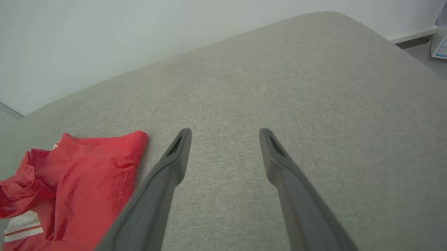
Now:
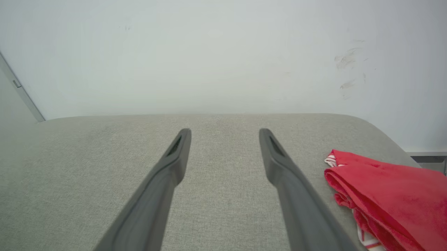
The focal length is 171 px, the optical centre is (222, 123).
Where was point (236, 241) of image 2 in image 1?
[204, 155]
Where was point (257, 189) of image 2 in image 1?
[219, 108]
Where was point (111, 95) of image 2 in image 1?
[73, 72]
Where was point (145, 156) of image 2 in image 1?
[114, 113]
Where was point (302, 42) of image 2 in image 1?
out of view
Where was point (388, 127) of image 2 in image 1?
[368, 18]
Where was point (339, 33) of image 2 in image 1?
out of view
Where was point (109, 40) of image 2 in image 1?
[40, 11]
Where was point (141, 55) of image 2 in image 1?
[80, 15]
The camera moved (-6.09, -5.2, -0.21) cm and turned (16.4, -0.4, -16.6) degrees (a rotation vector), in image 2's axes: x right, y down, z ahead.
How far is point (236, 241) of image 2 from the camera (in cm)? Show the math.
Match in image 1: (204, 155)
Lens distortion: small
Without the rotation = (204, 155) rotated by (-16.4, 0.4, 16.6) degrees = (187, 202)
Disparity in x = 187 - 236 = -49 px
Pixels from centre = 187 - 222 = -35 px
Depth = (focal length * move right - pixels from centre * move ahead) / disparity = (171 * (-6.09) - (-35) * (-0.21)) / (-49) = (-1041.39 - 7.35) / (-49) = -1048.74 / (-49) = 21.4 cm
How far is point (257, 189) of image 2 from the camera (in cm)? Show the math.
Match in image 1: (219, 108)
Lens distortion: small
Without the rotation = (219, 108) rotated by (-16.4, 0.4, 16.6) degrees = (217, 157)
Disparity in x = 217 - 257 = -40 px
Pixels from centre = 217 - 222 = -5 px
Depth = (focal length * move right - pixels from centre * move ahead) / disparity = (171 * (-6.09) - (-5) * (-0.21)) / (-40) = (-1041.39 - 1.05) / (-40) = -1042.44 / (-40) = 26.1 cm
